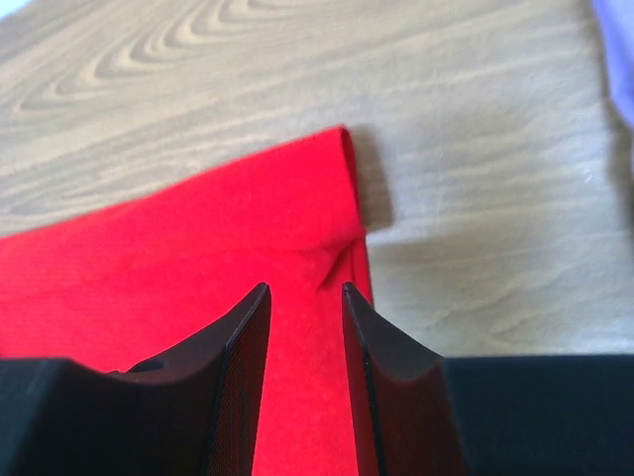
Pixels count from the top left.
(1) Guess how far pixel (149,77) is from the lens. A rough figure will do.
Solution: 0.23 m
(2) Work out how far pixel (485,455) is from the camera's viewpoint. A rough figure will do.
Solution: 0.03 m
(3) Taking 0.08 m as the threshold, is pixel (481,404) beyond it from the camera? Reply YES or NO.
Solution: NO
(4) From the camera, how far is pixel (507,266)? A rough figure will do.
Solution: 0.16 m
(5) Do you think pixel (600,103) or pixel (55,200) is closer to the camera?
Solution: pixel (600,103)
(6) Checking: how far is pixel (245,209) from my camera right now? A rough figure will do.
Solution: 0.20 m
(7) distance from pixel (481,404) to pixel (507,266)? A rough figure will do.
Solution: 0.15 m
